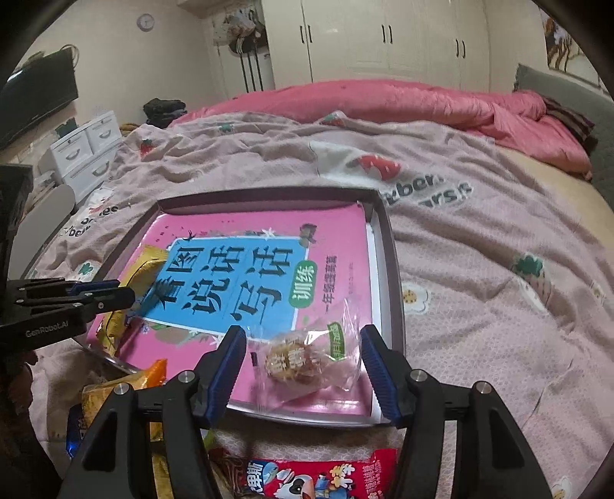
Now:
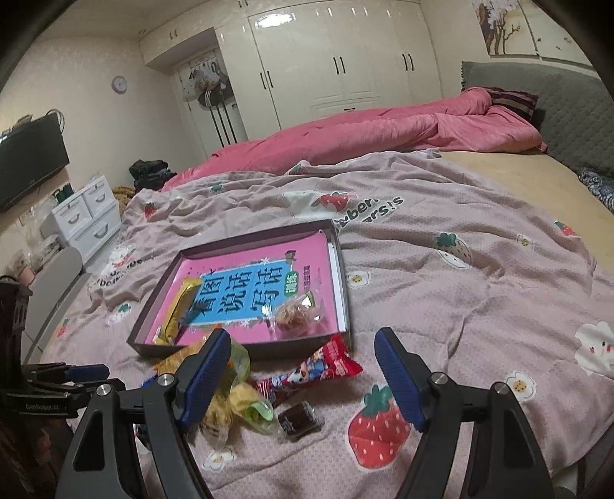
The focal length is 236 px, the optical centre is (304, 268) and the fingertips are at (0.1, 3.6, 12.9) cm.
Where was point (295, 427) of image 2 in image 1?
out of view
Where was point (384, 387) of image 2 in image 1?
out of view
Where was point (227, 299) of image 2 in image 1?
[200, 289]
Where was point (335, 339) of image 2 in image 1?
[379, 453]
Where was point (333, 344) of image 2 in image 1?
[375, 466]
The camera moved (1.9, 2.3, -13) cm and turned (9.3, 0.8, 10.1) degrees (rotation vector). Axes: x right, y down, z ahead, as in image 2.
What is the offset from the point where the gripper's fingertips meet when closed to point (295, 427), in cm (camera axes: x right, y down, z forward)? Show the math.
Same point in image 1: out of view, so can't triangulate
Depth by eye ≈ 16.1 cm
Right of the camera ≈ -0.7 cm
Down from the camera ≈ 13.0 cm
From the fingertips = (right, down, depth) - fingertips = (-0.7, 13.0, 16.1) - (0.1, 3.6, 12.9) = (-0.8, 9.4, 3.2) cm
Between the fingers? no
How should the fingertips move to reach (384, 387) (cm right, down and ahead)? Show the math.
Same point in image 1: out of view, so can't triangulate
Depth by eye ≈ 15.8 cm
Right of the camera ≈ 6.2 cm
Down from the camera ≈ 9.2 cm
From the fingertips = (right, down, depth) - fingertips = (6.2, 9.2, 15.8) - (0.1, 3.6, 12.9) = (6.1, 5.6, 2.9) cm
Between the fingers? no
